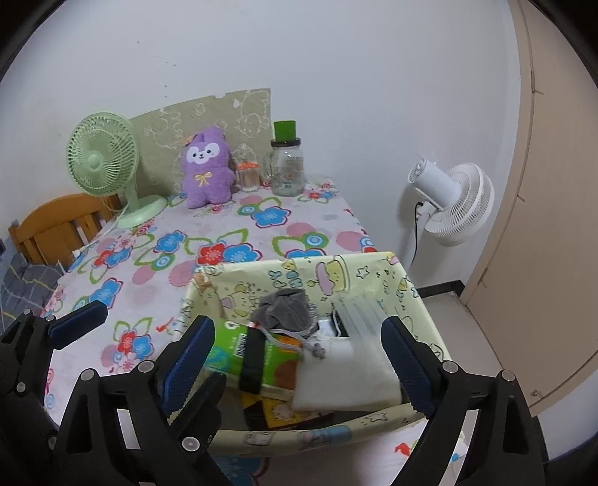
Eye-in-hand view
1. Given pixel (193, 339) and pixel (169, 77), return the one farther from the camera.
pixel (169, 77)
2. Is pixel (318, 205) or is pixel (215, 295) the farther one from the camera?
pixel (318, 205)
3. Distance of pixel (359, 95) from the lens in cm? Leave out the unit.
54.2
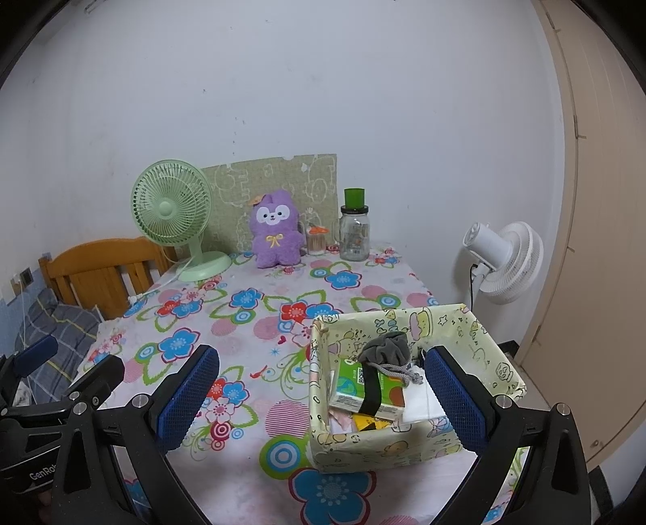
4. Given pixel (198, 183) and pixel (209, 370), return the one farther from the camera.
pixel (198, 183)
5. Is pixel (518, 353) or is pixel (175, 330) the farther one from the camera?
pixel (518, 353)
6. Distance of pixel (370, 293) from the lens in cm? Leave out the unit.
51.5
